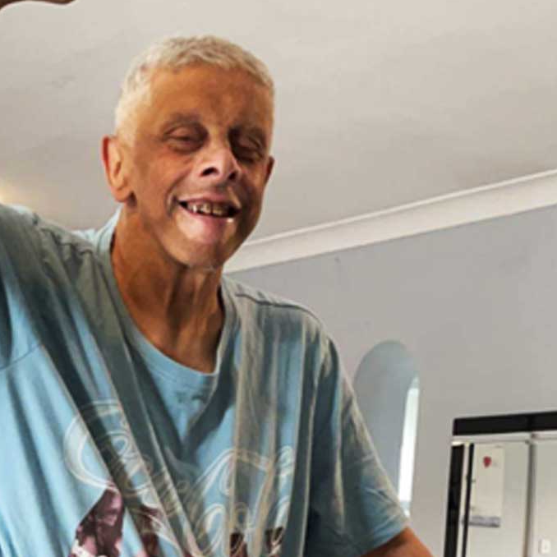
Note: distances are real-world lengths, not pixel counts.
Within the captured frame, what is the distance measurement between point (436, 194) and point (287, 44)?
1663 millimetres

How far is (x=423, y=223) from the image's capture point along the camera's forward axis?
5.86m

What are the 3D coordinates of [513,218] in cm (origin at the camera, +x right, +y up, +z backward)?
(91, 23, -549)

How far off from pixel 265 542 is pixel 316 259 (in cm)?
530

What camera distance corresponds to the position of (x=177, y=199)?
3.58 feet

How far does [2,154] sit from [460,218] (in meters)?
1.83

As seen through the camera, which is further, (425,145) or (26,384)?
(425,145)

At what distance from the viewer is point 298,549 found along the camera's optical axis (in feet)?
3.92

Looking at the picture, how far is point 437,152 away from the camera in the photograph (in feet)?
16.6

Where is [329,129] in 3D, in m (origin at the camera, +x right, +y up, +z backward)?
(0.18, 0.51, -4.86)

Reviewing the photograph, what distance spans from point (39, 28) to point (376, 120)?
1.21 m

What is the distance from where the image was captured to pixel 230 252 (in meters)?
1.12

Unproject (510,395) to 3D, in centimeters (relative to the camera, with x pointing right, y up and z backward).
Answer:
(88, -44, -537)

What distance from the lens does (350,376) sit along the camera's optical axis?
19.8ft

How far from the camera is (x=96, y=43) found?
4.22 metres

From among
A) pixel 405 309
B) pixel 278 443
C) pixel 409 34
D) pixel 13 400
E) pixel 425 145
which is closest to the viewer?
pixel 13 400

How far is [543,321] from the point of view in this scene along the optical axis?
528 centimetres

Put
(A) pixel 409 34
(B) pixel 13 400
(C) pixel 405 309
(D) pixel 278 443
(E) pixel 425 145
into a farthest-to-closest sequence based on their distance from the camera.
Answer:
(C) pixel 405 309 → (E) pixel 425 145 → (A) pixel 409 34 → (D) pixel 278 443 → (B) pixel 13 400

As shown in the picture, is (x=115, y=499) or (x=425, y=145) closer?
(x=115, y=499)

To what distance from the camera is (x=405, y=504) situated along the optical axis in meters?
6.28

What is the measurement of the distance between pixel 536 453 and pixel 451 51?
1.77m

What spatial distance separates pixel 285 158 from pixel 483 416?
1.25 metres

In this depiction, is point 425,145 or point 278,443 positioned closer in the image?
point 278,443
